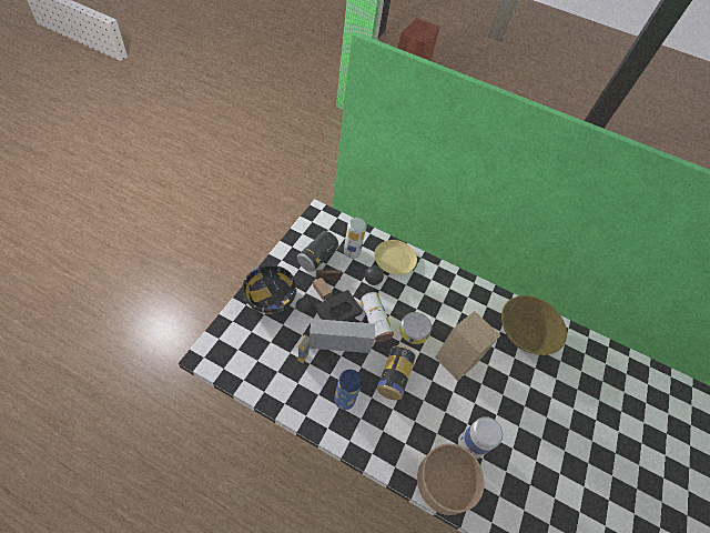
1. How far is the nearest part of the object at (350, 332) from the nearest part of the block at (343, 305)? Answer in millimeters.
13
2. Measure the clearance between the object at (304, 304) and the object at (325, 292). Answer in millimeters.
42
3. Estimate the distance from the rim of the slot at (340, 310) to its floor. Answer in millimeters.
13
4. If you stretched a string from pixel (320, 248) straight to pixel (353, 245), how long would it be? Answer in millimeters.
98
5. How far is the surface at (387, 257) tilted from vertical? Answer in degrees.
90
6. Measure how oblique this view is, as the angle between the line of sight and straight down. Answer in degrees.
36
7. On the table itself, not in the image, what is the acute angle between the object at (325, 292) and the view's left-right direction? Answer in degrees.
55
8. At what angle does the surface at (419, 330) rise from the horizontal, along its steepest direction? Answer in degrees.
0
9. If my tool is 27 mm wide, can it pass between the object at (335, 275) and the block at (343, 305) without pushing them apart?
yes
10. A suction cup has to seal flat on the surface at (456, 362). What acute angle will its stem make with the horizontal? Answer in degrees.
0
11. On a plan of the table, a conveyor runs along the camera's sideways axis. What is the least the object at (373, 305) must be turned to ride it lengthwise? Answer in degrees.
72
